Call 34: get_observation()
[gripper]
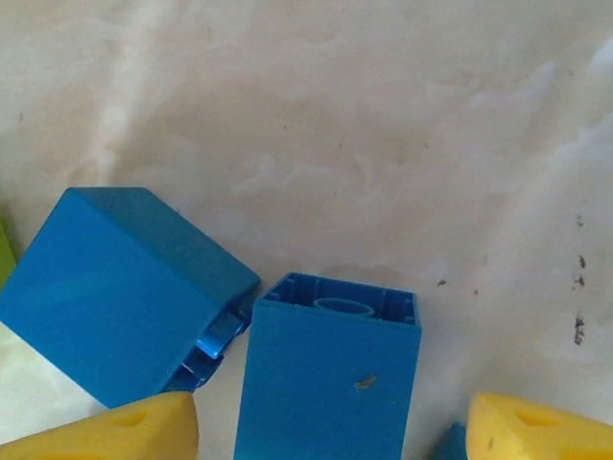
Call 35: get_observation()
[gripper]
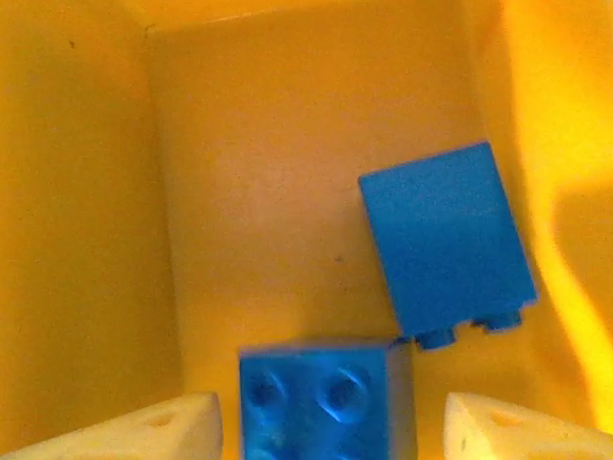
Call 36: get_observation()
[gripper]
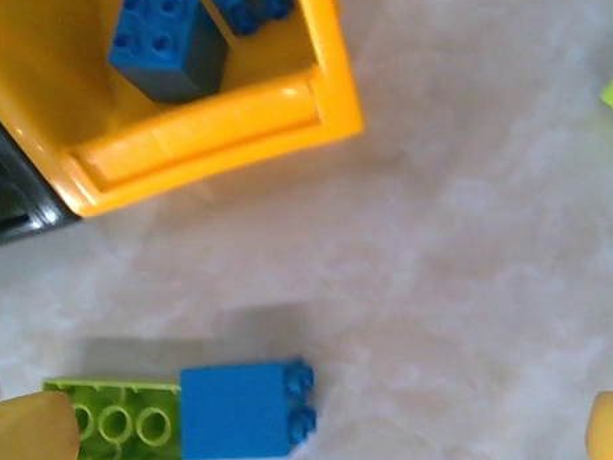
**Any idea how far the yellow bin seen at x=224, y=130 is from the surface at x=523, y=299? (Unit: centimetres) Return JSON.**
{"answer_cm": 13.1}

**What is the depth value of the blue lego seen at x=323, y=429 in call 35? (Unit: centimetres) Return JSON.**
{"answer_cm": 10.4}

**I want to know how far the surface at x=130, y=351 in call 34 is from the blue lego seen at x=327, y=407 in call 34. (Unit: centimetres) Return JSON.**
{"answer_cm": 4.1}

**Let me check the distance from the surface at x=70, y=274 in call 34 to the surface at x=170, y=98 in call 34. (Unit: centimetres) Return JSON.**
{"answer_cm": 5.1}

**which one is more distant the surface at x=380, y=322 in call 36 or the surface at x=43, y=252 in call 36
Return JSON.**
{"answer": "surface at x=43, y=252 in call 36"}

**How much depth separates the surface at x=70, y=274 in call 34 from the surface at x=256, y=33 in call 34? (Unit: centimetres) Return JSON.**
{"answer_cm": 2.1}

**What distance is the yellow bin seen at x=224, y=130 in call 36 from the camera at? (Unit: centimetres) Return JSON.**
{"answer_cm": 19.4}

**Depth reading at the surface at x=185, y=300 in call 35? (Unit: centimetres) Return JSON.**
{"answer_cm": 15.3}

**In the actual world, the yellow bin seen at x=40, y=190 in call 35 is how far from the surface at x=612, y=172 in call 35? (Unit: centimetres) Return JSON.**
{"answer_cm": 10.2}

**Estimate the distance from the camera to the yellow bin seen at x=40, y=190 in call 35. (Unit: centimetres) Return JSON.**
{"answer_cm": 9.8}

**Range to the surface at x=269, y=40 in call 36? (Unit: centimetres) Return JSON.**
{"answer_cm": 23.5}

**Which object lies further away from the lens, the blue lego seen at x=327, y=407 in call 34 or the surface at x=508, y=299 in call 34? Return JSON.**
{"answer": "surface at x=508, y=299 in call 34"}

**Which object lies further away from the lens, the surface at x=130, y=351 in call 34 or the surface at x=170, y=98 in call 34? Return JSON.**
{"answer": "surface at x=170, y=98 in call 34"}

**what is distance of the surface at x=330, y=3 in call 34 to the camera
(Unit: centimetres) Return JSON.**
{"answer_cm": 12.3}

